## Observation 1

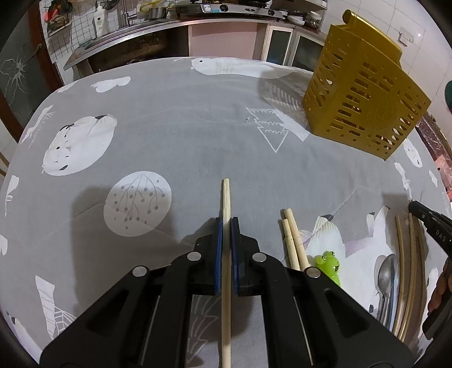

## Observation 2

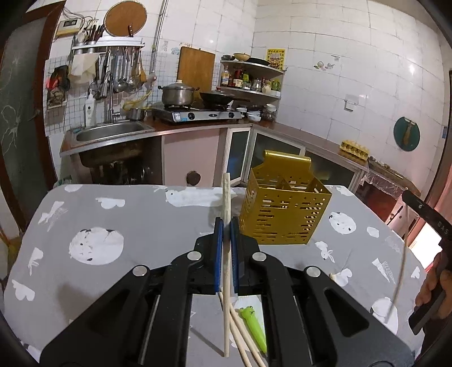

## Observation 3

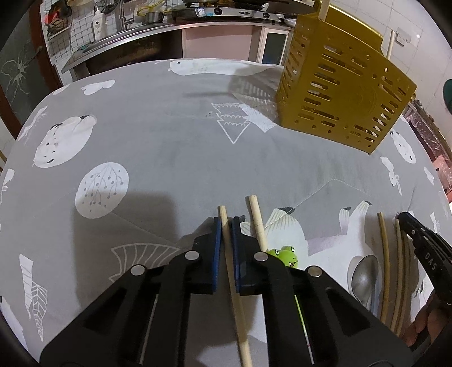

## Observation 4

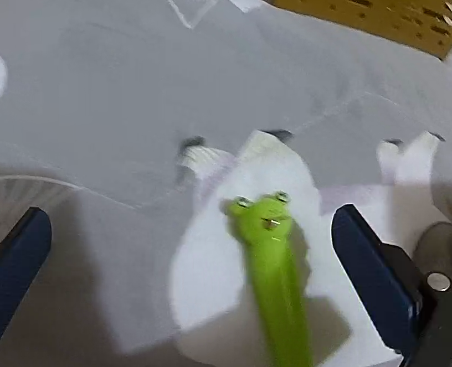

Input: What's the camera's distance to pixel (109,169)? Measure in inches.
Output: 5.1
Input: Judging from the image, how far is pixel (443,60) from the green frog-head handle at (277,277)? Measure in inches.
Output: 8.8
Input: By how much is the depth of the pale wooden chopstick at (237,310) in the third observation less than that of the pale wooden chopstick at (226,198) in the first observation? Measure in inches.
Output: 1.6
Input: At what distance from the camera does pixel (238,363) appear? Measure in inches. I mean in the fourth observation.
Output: 4.3
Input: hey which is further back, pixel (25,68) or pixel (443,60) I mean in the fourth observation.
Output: pixel (443,60)
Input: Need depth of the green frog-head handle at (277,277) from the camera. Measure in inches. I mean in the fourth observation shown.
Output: 4.7
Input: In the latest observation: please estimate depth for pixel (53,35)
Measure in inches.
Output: 6.0
